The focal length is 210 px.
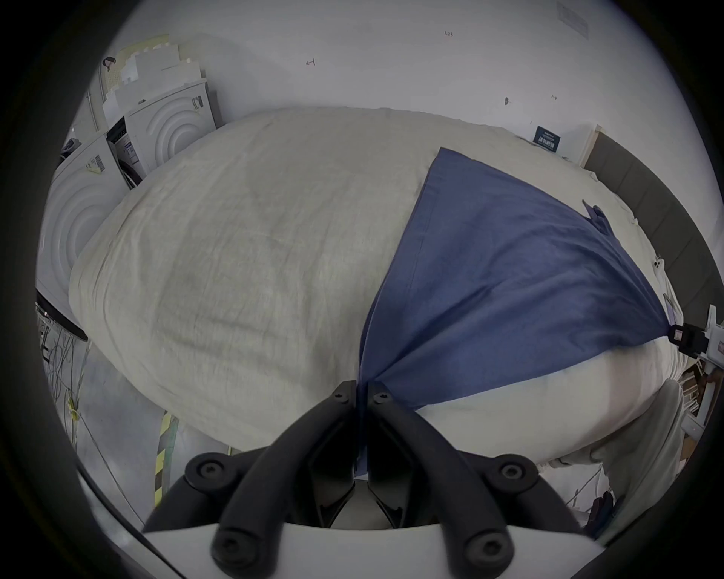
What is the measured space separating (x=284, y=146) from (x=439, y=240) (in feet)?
1.36

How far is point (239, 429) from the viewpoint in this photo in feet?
0.41

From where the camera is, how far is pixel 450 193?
0.28m

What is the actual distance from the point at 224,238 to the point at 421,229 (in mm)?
245

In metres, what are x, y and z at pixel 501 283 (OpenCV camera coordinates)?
(0.147, -0.007, 0.196)

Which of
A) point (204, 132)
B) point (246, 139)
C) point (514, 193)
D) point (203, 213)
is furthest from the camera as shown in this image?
point (204, 132)

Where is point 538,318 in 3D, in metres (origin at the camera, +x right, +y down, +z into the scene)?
(0.187, 0.030, 0.177)

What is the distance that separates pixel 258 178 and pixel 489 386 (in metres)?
0.43

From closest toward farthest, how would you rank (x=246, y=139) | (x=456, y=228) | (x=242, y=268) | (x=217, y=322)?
(x=217, y=322), (x=242, y=268), (x=456, y=228), (x=246, y=139)

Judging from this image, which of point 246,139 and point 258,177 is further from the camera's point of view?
point 246,139

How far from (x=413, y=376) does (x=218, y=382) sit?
0.528ft

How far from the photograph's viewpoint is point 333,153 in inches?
13.97

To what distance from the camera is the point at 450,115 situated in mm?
762

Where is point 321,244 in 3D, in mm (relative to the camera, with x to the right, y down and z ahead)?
(-44, -50, 224)

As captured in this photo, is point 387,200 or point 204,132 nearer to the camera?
point 387,200

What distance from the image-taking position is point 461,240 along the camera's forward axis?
0.23m

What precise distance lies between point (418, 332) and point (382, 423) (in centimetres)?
10.8

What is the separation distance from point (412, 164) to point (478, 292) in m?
0.27

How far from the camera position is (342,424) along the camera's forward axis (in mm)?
73

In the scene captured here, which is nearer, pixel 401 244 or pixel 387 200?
pixel 401 244

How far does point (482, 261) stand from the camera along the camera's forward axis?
21.3cm

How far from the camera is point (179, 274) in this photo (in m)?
0.20

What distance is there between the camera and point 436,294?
0.623ft
